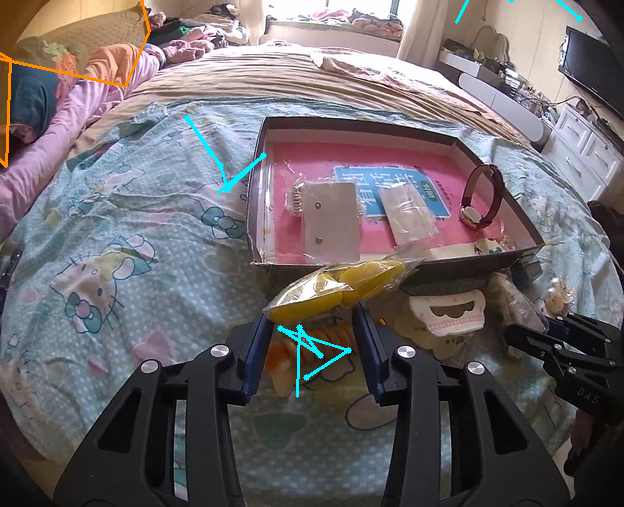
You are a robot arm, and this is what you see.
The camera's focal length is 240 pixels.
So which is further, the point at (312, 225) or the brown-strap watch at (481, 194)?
brown-strap watch at (481, 194)
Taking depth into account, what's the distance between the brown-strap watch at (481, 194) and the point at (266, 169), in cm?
29.5
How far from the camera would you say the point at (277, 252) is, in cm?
18.7
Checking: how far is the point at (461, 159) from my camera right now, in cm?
30.9
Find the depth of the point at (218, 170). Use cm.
24.6
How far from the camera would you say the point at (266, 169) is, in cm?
24.9
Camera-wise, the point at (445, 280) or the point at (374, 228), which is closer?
point at (445, 280)
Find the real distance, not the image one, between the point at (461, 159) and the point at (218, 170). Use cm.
35.2
